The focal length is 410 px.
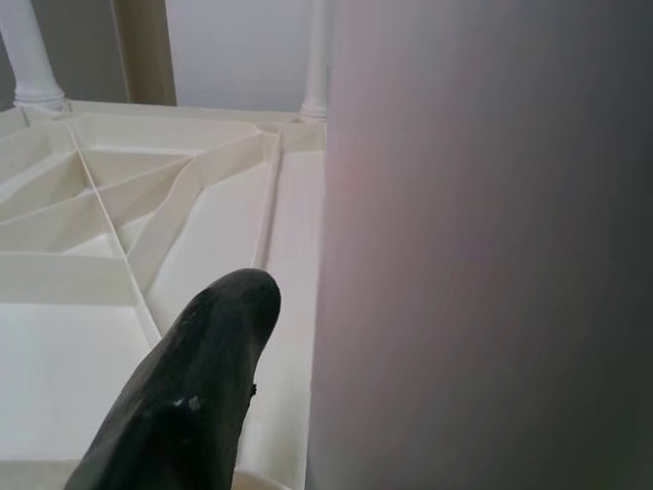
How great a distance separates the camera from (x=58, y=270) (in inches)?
7.45

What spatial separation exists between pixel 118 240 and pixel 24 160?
0.16 m

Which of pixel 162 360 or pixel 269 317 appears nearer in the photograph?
pixel 162 360

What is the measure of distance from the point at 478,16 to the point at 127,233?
227 mm

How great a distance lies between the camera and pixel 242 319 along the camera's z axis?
0.247 ft

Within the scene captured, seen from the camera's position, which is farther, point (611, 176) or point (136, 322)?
point (136, 322)

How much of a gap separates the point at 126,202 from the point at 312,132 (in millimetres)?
196

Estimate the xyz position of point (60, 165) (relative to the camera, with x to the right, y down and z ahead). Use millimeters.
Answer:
(-208, -57, 319)

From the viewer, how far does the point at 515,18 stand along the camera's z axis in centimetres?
8.1

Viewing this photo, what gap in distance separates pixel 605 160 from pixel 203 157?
30.8 cm

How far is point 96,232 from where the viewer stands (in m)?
0.24

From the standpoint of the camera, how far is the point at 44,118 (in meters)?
0.40

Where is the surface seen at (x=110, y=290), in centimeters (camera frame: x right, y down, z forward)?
(-10.1, 2.4, 19.1)

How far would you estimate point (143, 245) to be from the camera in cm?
22.0

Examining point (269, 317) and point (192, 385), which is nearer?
point (192, 385)

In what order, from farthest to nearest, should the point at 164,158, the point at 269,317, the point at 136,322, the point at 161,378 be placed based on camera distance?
the point at 164,158 > the point at 136,322 > the point at 269,317 > the point at 161,378

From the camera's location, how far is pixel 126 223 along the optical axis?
0.26 meters

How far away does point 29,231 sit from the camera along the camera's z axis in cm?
22.3

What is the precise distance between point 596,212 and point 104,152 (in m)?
0.37

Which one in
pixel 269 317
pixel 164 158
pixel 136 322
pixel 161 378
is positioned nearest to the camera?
pixel 161 378

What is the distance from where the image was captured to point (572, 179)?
0.206ft

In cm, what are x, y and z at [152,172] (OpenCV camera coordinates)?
(-12.5, -4.8, 29.3)

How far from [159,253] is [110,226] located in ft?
0.14
